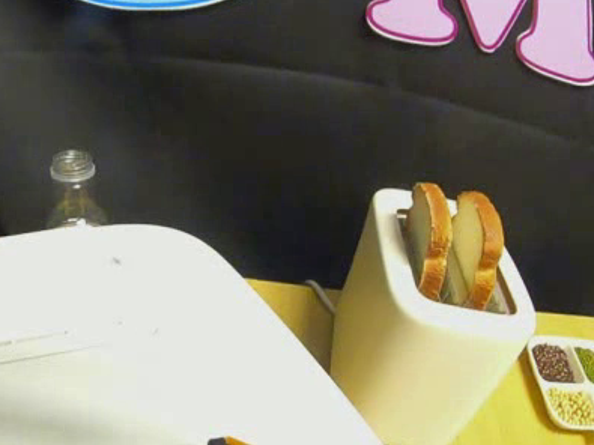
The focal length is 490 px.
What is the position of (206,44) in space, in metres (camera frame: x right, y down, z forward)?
(-0.084, -0.224, 0.499)

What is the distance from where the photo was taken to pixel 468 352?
1.059 ft

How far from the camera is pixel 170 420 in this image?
178 millimetres

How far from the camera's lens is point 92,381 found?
0.614 ft

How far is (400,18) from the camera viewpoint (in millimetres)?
513

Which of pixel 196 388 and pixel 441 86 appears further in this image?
pixel 441 86

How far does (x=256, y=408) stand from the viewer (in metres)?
0.194

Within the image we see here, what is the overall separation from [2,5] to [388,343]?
559mm

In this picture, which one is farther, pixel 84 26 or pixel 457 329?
pixel 84 26

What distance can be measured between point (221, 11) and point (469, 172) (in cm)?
37.8

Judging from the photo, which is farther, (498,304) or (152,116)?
(152,116)

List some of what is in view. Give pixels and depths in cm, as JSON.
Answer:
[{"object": "cooker", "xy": [59, 366], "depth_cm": 19.0}]

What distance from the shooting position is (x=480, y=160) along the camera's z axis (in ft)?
1.999

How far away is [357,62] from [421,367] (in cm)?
37.4

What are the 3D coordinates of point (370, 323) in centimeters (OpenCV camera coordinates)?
(6.1, 8.5, 36.6)

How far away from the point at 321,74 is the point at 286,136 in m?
0.093

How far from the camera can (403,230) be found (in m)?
0.423

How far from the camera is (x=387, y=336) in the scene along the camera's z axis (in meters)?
0.338
